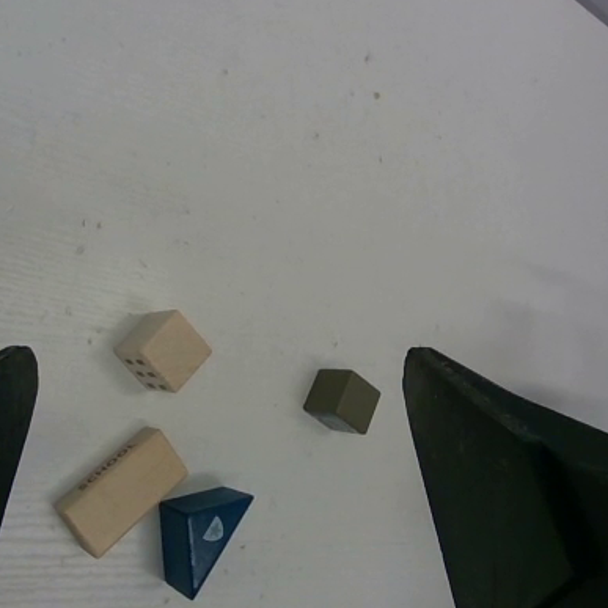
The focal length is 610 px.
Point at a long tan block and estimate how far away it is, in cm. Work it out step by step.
Pixel: (102, 508)
Edge pixels: (73, 533), (173, 449)
Size in pixels = √((173 - 73)² + (533 - 449)²) = 131 px
Real size ≈ 6.0 cm
Distance = focal length × real size / size in pixels = 610 × 6.0 / 131 = 27.9 cm
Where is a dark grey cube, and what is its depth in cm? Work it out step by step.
Pixel: (343, 398)
Edge pixels: (311, 387), (373, 412)
Size in pixels = √((373 - 311)² + (412 - 387)²) = 67 px
Real size ≈ 4.0 cm
Distance = focal length × real size / size in pixels = 610 × 4.0 / 67 = 36.4 cm
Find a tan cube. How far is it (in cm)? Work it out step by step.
Pixel: (162, 351)
Edge pixels: (136, 378), (190, 325)
Size in pixels = √((190 - 136)² + (378 - 325)²) = 76 px
Real size ≈ 3.9 cm
Distance = focal length × real size / size in pixels = 610 × 3.9 / 76 = 31.3 cm
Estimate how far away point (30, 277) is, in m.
0.289
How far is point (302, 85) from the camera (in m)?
0.398
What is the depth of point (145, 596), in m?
0.306
